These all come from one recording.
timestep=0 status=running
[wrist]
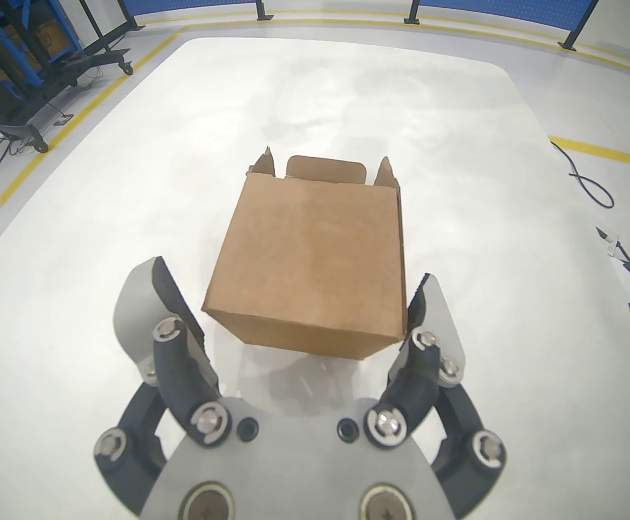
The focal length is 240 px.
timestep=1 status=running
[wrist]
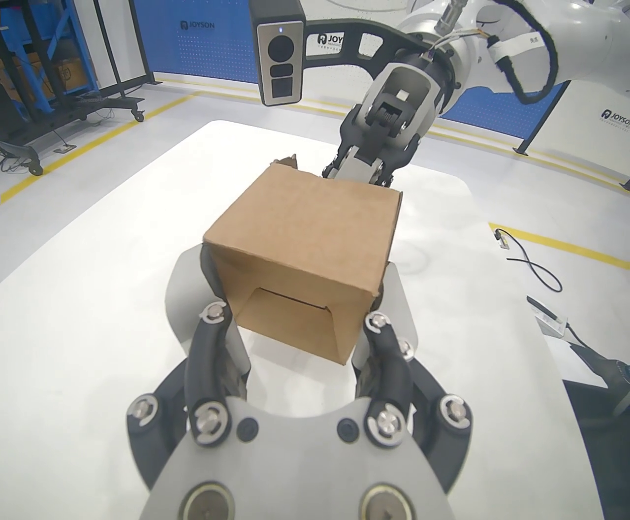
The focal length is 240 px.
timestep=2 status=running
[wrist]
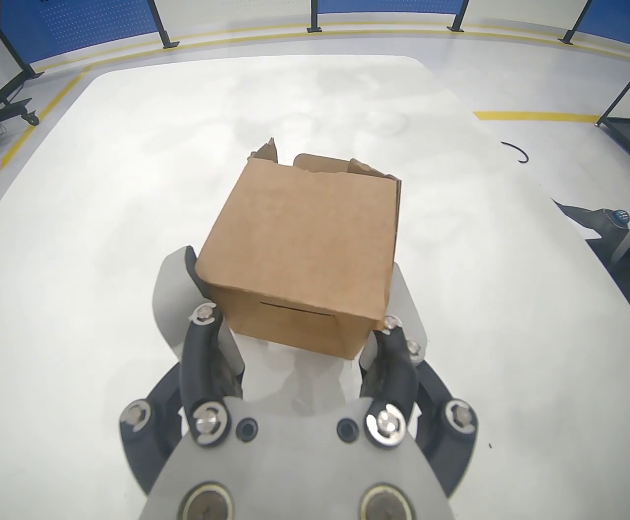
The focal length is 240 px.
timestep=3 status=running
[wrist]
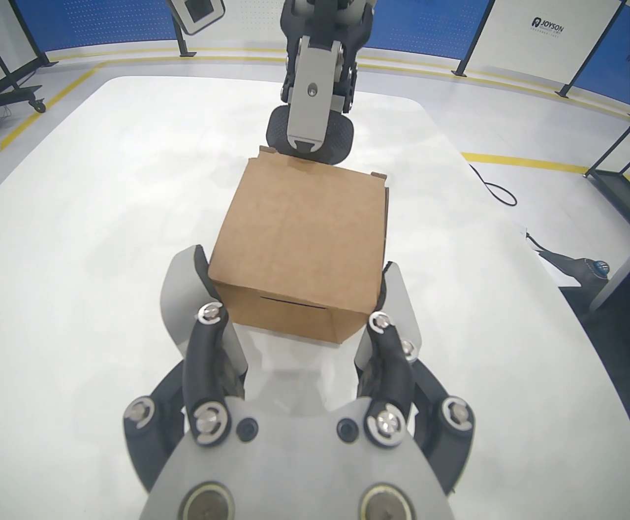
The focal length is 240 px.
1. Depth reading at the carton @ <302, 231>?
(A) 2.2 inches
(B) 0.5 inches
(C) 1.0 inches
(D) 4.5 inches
(D)
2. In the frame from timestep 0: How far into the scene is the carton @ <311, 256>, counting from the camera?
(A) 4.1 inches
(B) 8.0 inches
(A)
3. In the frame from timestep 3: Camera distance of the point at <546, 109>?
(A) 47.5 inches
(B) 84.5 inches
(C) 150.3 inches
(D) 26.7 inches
(B)
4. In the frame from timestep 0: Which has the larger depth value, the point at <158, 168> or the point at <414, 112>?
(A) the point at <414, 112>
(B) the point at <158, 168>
(A)
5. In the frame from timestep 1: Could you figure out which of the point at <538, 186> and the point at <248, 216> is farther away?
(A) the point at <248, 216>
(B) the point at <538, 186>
(B)
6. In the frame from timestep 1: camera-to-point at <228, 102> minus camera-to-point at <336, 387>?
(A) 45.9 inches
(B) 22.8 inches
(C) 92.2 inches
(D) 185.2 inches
(C)
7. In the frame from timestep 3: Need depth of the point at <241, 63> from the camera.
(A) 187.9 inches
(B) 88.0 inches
(B)
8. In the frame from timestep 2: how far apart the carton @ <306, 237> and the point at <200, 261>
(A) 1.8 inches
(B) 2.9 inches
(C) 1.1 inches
(A)
